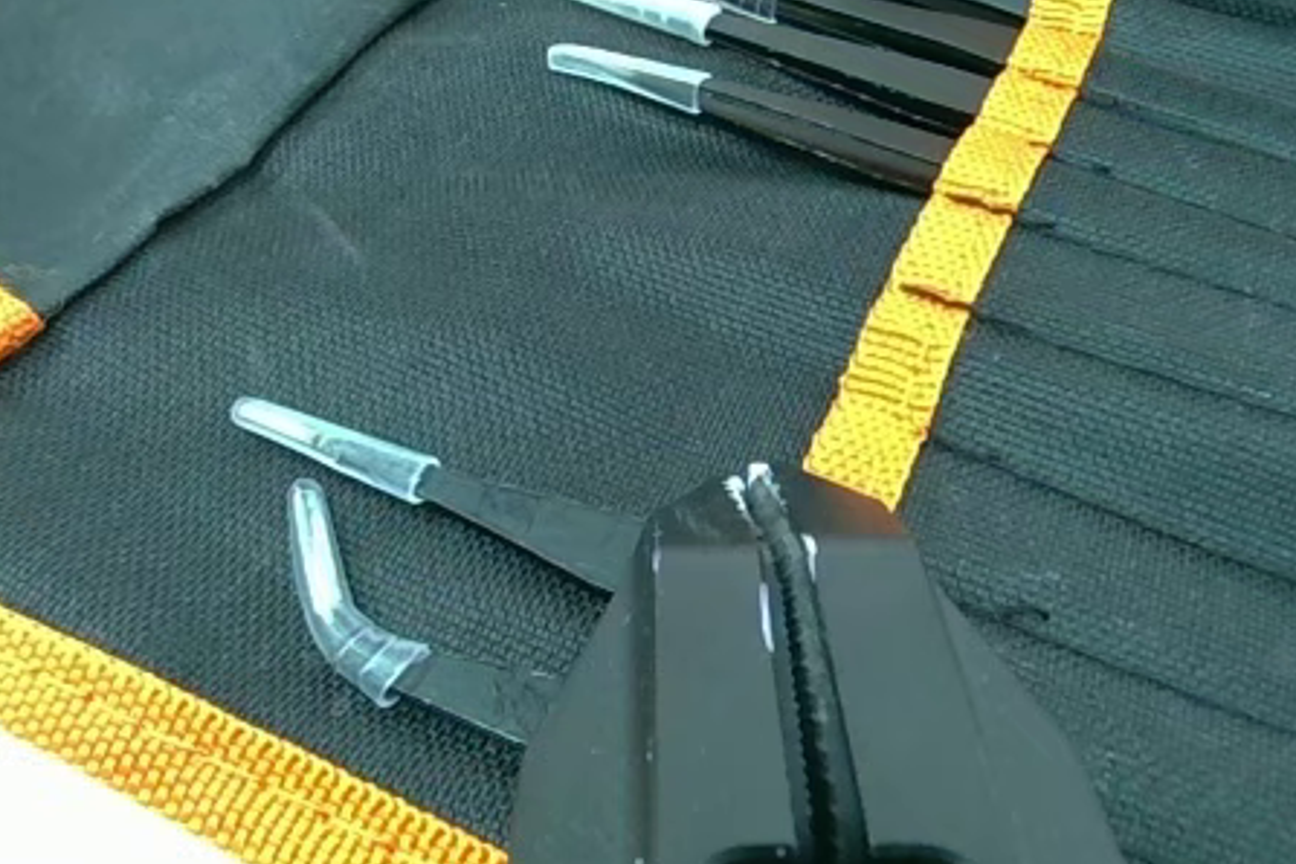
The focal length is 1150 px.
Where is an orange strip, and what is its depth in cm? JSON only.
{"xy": [877, 427], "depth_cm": 11.5}
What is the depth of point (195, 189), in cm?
14.0
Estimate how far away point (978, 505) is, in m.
0.110
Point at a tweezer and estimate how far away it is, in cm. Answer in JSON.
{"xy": [888, 152], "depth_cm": 14.0}
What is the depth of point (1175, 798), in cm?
9.2
